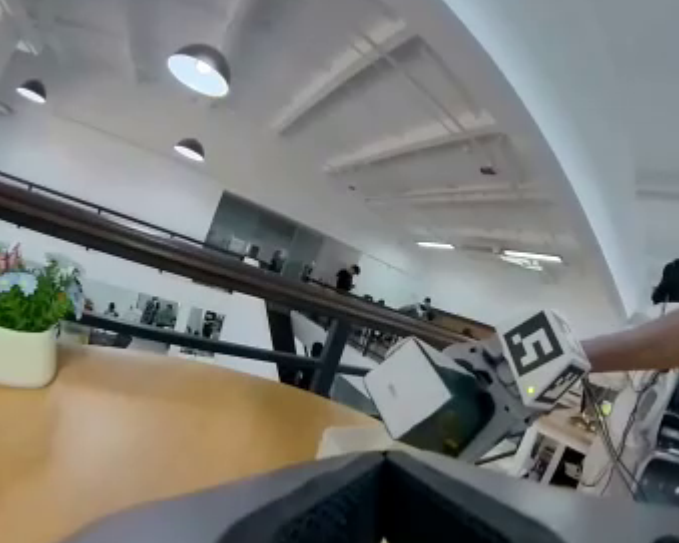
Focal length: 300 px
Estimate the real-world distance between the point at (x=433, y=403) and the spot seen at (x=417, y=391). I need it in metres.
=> It comes to 0.02 m.
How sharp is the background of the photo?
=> The background is rather soft and blurry, with little fine detail.
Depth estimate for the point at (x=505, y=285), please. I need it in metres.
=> Its depth is about 4.89 m.
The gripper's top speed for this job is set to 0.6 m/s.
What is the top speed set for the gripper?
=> 0.6 m/s
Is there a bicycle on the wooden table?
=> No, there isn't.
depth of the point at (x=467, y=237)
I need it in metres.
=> The depth is 5.31 m.
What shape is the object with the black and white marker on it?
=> It is roughly a cube, with flat faces.
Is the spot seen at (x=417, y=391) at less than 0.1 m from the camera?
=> Nope
